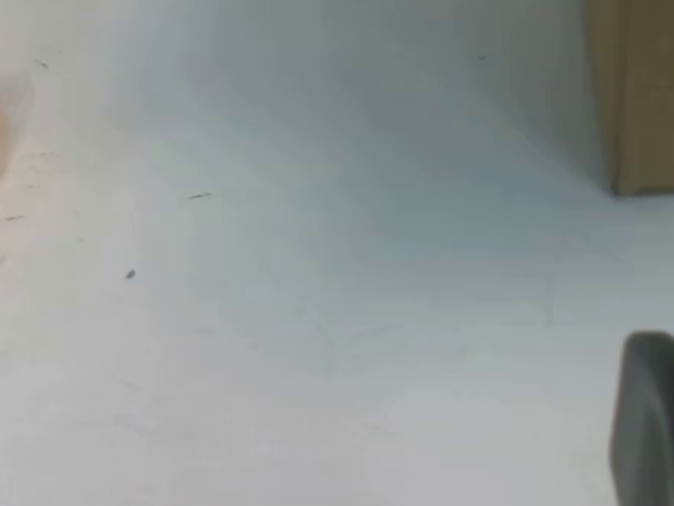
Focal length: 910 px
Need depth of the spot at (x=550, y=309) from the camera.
29.6 centimeters
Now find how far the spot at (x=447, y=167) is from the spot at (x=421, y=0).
13.5 centimeters
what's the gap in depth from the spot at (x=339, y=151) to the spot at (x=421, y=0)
7.7 centimeters
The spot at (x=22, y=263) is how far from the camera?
35.8 centimeters
